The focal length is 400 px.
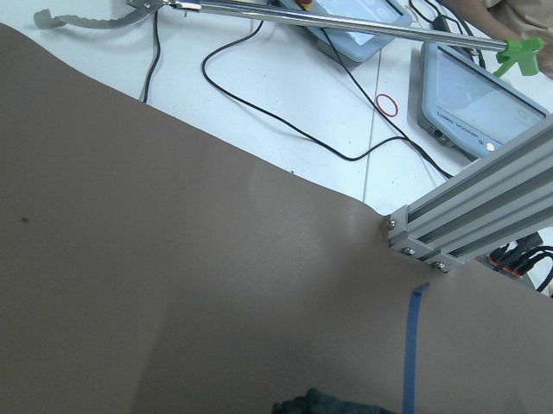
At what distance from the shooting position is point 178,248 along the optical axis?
264mm

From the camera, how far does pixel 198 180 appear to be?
0.960ft

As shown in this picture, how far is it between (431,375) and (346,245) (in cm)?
11.7

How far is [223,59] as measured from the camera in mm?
509

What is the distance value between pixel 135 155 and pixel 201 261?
8.8 cm

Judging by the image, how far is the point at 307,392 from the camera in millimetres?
257

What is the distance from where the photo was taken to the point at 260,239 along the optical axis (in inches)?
11.55

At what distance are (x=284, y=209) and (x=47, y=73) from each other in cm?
19.3

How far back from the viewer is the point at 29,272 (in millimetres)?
222

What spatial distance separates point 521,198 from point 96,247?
269mm

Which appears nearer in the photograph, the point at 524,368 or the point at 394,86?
the point at 524,368

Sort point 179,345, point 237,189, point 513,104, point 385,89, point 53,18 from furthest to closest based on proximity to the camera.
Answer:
point 513,104
point 385,89
point 53,18
point 237,189
point 179,345

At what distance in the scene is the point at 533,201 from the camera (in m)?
0.259

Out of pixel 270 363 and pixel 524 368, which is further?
pixel 524 368

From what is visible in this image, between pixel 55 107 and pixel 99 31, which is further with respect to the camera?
pixel 99 31

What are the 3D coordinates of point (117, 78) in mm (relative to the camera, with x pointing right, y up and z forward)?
(-170, 139, 427)

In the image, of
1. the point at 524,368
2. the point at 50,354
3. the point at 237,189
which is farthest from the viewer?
the point at 524,368

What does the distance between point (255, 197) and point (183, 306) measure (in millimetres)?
100

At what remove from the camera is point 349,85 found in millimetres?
595

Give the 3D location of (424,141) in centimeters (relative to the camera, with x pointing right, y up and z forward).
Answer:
(22.5, 10.3, 61.3)

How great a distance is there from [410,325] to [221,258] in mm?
160

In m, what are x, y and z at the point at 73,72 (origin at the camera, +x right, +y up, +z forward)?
(-0.146, 0.099, 0.288)

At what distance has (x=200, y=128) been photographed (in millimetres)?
447
